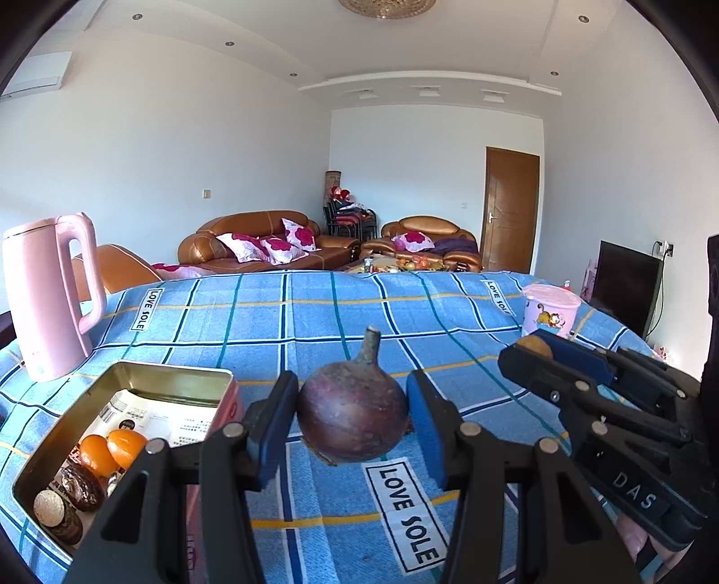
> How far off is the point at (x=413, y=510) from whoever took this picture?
0.14 metres
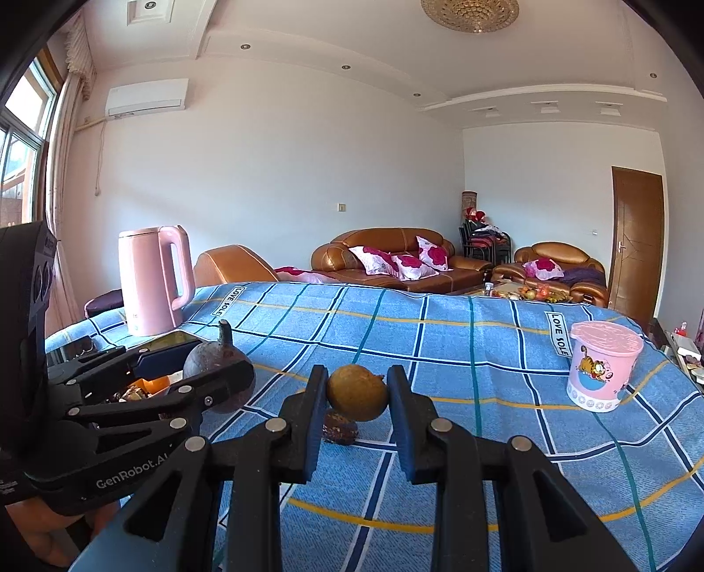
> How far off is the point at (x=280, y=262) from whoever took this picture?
2.57 metres
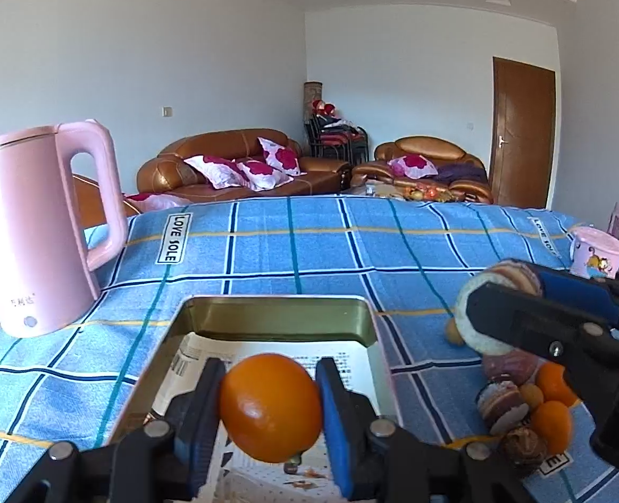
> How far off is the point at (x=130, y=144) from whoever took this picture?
2.16 metres
